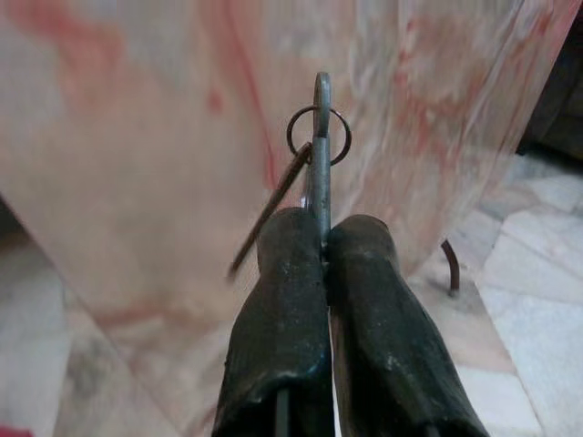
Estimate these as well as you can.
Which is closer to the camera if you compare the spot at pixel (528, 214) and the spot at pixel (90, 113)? spot at pixel (90, 113)
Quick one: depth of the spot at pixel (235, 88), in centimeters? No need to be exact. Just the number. 20
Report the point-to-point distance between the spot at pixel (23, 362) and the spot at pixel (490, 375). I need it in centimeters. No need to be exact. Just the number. 104
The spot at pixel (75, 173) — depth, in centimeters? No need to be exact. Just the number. 16
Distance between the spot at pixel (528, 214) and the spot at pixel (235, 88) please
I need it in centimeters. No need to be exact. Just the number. 119
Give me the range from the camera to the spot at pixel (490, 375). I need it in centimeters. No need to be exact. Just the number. 79
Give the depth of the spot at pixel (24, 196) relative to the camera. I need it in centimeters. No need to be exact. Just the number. 15
